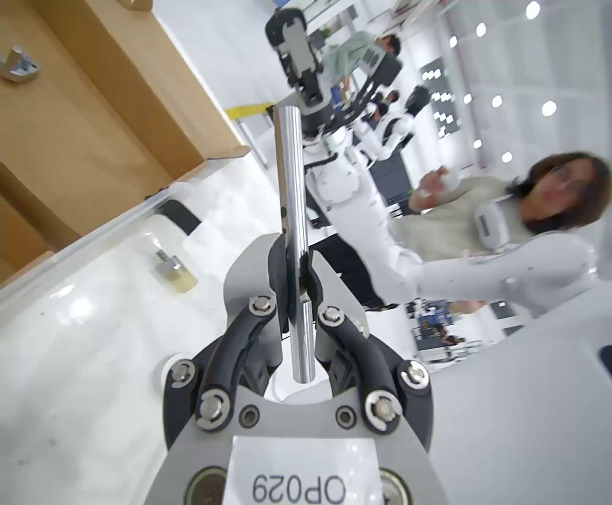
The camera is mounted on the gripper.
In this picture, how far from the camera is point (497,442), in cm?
21.9 centimetres
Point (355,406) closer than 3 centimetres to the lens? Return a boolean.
false
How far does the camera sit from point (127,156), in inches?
11.5 inches
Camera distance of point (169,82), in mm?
365 millimetres
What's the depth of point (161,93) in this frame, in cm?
30.5 centimetres
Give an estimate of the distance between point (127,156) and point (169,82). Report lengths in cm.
17.6 centimetres
